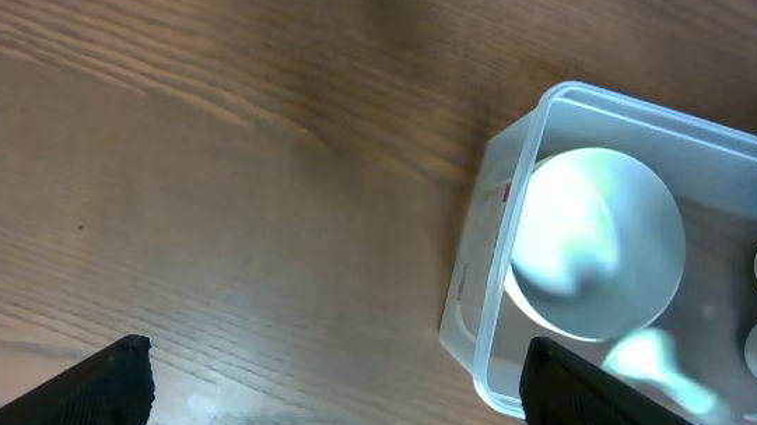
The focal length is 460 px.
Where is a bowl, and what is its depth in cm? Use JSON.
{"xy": [593, 278], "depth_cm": 31.8}
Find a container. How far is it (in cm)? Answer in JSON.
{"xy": [711, 160], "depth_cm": 28.6}
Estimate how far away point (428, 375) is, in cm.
32.8
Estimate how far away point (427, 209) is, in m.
0.337
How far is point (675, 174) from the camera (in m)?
0.328
